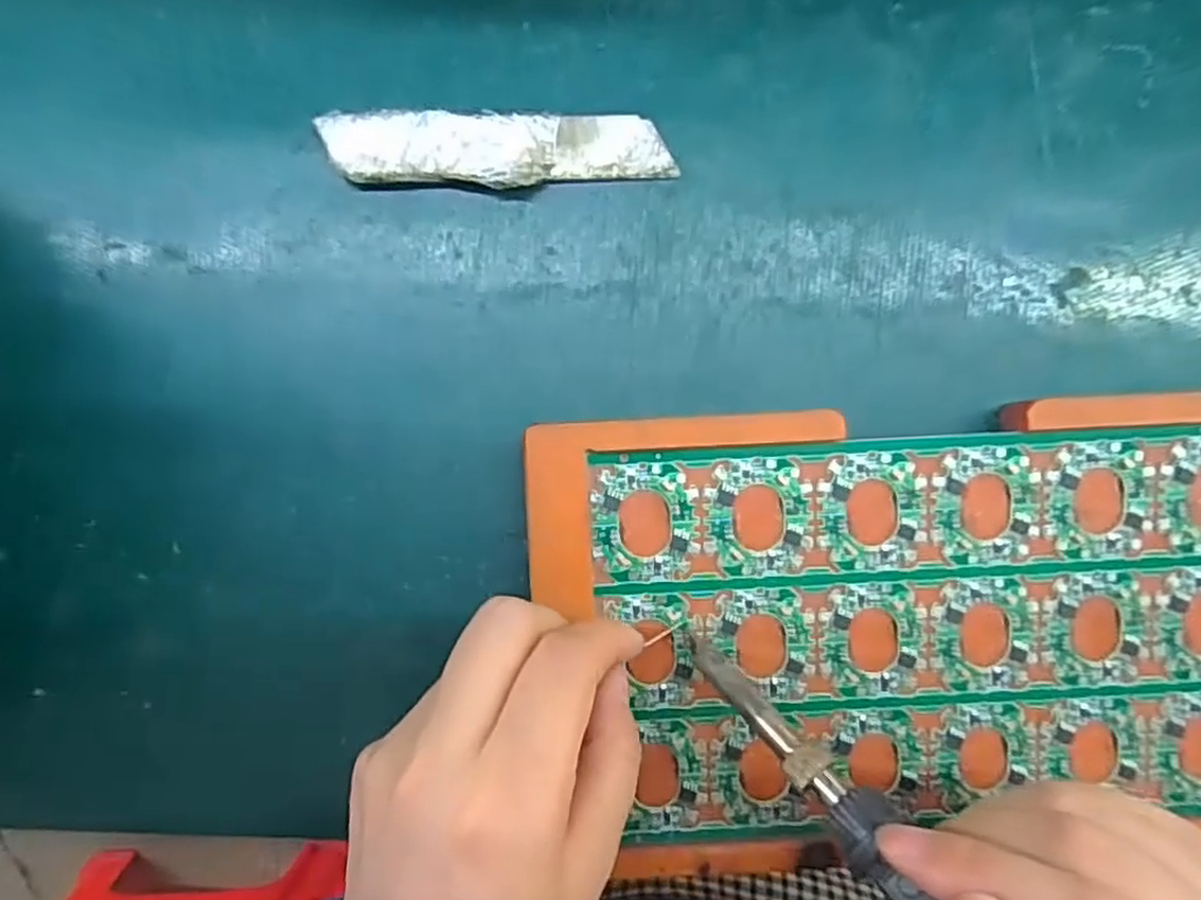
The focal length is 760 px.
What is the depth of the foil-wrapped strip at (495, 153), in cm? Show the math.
Opposite edges: (324, 148), (673, 157)
Actual size ≈ 10.2 cm
Apparent size = √((673 - 324)² + (157 - 148)²) = 349 px
Depth = focal length × actual size / apparent size = 760 × 10.2 / 349 = 22.2 cm
